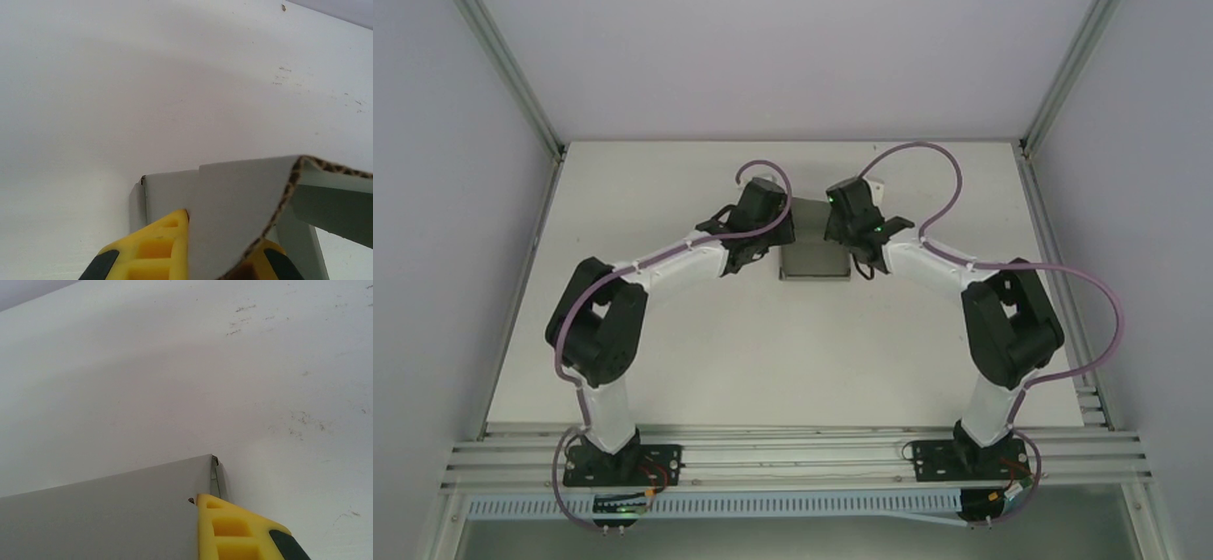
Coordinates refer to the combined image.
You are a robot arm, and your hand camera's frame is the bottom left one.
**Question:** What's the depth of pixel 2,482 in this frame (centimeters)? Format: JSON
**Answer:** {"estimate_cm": 25.2}

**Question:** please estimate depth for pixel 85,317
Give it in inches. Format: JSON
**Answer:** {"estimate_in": 11.7}

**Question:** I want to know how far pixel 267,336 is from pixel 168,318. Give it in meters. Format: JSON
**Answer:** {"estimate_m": 0.114}

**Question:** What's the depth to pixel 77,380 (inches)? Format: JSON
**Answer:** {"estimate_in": 10.6}

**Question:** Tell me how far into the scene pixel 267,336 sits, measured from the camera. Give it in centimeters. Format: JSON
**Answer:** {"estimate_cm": 22.8}

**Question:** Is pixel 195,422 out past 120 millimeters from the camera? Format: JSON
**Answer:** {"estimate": true}

